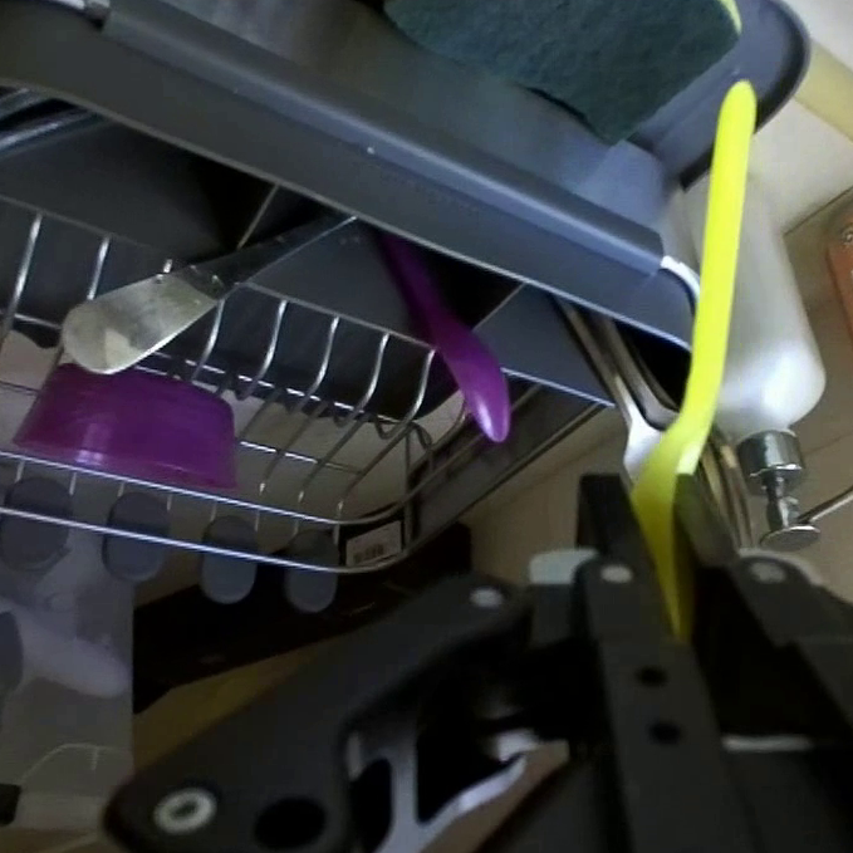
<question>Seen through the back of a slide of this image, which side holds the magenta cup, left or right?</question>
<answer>right</answer>
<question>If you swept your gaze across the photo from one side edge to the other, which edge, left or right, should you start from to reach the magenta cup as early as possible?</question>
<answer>left</answer>
